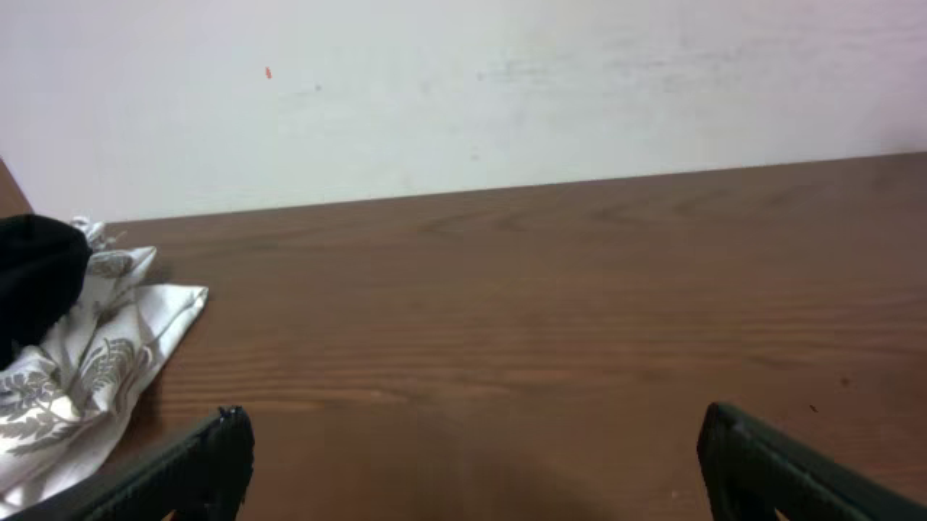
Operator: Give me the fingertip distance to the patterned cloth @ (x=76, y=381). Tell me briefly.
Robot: Distance from the fingertips to the patterned cloth @ (x=76, y=381): 352 millimetres.
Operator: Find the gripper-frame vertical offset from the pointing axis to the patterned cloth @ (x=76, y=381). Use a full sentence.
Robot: Move the gripper 142 millimetres down.
